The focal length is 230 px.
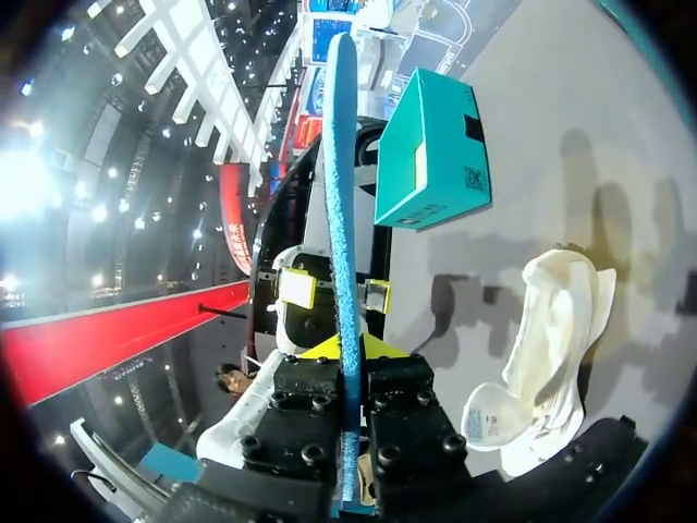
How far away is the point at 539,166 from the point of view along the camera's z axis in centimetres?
24.0

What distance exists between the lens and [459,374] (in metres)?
0.394

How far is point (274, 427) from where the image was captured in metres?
0.054

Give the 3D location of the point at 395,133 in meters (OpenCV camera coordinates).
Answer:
(0.133, -0.367, 0.649)

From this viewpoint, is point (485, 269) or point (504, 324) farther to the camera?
point (485, 269)

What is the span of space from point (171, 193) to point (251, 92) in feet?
14.022

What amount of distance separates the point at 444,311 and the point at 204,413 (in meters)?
8.266

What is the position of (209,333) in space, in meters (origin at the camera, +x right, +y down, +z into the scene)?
(-4.371, 2.526, 5.726)

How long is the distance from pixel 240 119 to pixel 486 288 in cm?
810.6

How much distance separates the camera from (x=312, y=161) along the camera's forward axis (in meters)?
2.673

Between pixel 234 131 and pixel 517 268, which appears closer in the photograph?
pixel 517 268

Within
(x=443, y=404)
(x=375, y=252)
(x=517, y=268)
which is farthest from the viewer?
(x=375, y=252)

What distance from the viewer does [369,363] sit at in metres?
0.083

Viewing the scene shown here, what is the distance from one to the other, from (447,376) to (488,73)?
670 millimetres

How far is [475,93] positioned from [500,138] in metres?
0.159

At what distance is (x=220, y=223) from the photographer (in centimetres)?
628.8

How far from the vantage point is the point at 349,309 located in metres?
0.080

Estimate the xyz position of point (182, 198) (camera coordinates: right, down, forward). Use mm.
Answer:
(-4615, -1407, 4887)

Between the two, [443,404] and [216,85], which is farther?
[216,85]

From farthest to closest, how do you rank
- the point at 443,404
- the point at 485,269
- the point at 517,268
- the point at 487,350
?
the point at 443,404
the point at 485,269
the point at 487,350
the point at 517,268

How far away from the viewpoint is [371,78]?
485.1cm

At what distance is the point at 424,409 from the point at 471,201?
400 mm

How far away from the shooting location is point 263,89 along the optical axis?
19.775 ft
